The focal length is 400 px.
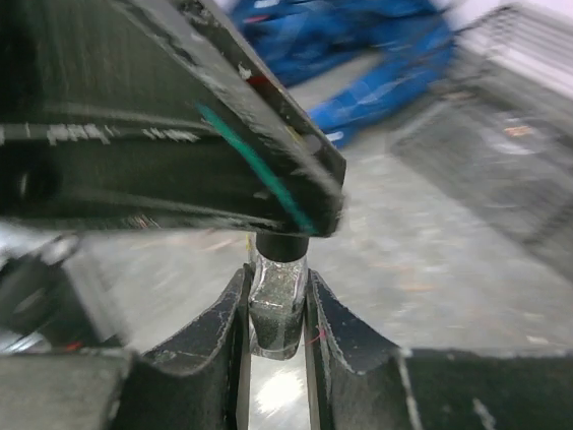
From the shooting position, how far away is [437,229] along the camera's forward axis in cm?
49.7

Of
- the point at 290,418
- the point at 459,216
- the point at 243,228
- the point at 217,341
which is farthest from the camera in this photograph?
the point at 459,216

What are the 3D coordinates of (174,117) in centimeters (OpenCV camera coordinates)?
(-2.5, -2.2, 9.0)

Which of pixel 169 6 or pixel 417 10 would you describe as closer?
pixel 169 6

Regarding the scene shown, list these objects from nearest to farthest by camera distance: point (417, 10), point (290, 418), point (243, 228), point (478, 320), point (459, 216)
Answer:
point (243, 228), point (290, 418), point (478, 320), point (459, 216), point (417, 10)

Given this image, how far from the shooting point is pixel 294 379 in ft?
0.243

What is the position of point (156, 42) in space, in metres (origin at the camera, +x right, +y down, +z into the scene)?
(-0.027, -0.036, 0.083)

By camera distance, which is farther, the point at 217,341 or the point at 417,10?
the point at 417,10

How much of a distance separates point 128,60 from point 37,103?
23mm

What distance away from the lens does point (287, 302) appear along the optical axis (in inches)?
4.46

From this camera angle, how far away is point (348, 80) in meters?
0.687

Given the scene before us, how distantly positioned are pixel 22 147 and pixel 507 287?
0.476 meters

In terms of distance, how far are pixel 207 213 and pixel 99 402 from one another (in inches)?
2.83

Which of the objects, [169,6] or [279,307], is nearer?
[169,6]

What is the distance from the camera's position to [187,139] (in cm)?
9.2

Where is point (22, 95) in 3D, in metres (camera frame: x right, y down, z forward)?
(-0.057, -0.026, 0.086)

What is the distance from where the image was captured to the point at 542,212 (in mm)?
483

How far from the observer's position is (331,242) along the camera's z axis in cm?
50.9

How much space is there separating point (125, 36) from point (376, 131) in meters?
0.560

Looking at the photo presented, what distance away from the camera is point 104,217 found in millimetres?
98

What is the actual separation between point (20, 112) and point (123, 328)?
1.485 ft

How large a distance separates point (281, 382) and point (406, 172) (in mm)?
325

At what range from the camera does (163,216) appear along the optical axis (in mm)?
100
